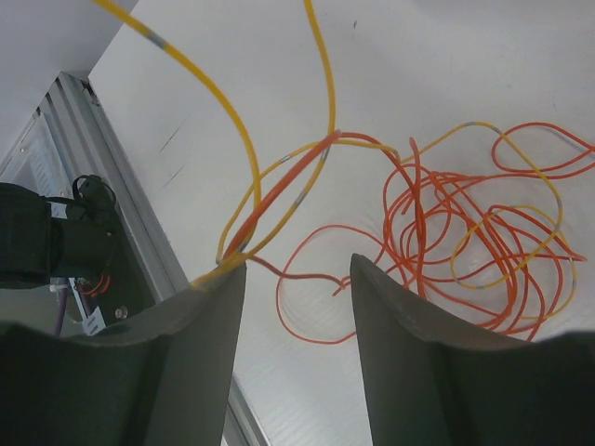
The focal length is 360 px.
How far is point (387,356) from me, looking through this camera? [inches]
roughly 3.5 inches
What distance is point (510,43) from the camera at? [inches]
roughly 9.8 inches
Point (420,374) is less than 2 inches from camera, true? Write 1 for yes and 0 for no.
0
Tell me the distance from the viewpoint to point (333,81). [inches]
roughly 12.2 inches
